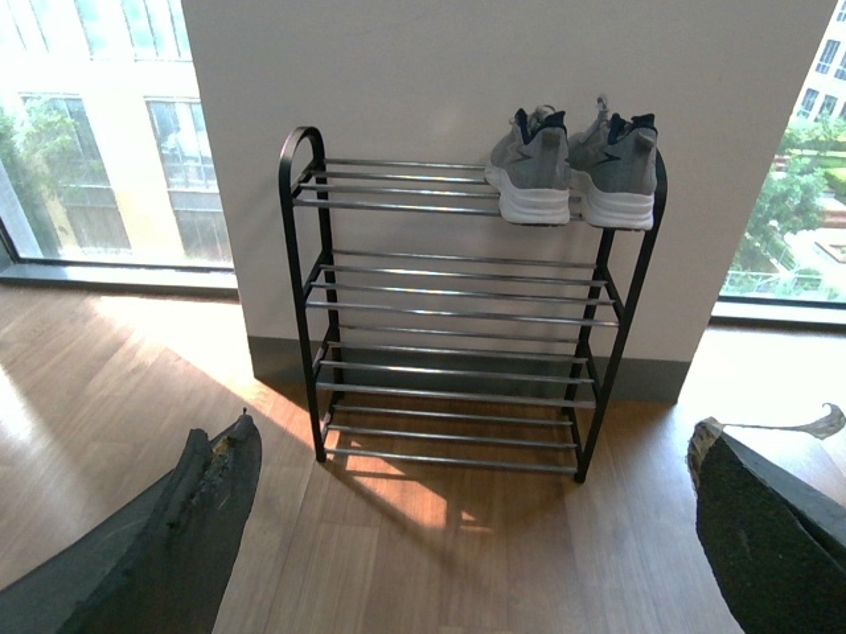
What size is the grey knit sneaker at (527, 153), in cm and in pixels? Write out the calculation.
Real size ~ 12.3 cm
Edge pixels: (527, 114), (527, 223)
Apparent size = 223 - 114 = 109 px
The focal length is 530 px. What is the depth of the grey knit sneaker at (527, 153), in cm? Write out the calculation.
Distance = focal length * real size / apparent size = 530 * 12.3 / 109 = 59.8 cm
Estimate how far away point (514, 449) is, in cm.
91.5
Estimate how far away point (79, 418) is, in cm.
101.0
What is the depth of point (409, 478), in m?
0.865
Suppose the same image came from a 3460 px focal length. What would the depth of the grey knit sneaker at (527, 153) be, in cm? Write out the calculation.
Distance = focal length * real size / apparent size = 3460 * 12.3 / 109 = 390.4 cm
